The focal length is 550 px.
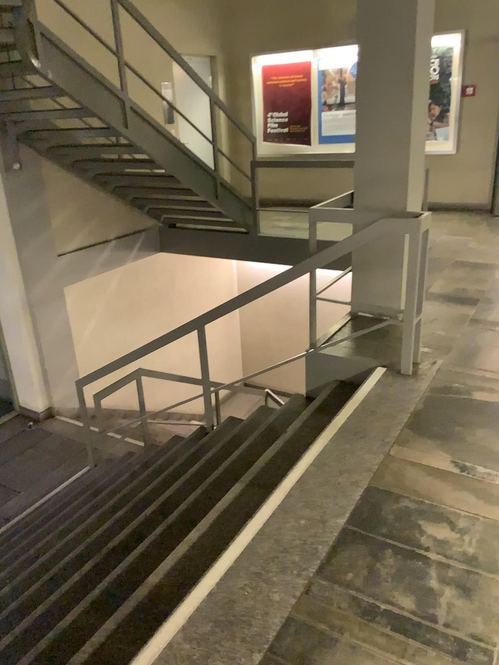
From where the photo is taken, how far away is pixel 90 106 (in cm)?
452

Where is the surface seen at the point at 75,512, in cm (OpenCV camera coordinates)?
(-119, 128, 378)

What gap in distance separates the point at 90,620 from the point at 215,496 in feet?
2.58

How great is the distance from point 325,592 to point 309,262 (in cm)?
205

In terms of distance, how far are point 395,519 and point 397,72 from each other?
2.70m

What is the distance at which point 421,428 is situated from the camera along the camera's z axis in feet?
8.73

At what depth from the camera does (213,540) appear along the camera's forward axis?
7.29 ft

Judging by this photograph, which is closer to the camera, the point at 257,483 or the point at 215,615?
the point at 215,615

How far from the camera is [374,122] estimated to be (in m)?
3.54

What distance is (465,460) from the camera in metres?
2.39

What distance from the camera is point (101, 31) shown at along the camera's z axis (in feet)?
14.6

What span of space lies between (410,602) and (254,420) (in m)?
1.92

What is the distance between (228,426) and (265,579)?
1.96m

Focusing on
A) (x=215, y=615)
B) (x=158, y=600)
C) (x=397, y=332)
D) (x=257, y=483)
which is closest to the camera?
(x=215, y=615)

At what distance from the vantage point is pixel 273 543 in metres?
2.01

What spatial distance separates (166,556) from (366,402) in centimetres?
130

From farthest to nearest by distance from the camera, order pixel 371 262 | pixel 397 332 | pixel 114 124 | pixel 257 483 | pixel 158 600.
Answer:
pixel 114 124 → pixel 371 262 → pixel 397 332 → pixel 257 483 → pixel 158 600

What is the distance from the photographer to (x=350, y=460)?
8.08 feet

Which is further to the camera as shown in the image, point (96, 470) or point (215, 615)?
point (96, 470)

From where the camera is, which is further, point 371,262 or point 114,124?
point 114,124

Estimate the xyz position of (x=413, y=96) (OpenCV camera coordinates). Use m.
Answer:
(1.05, -1.46, 3.53)

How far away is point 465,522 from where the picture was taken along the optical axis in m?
2.05

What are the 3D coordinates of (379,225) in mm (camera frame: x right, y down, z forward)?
(731, -554, 3080)
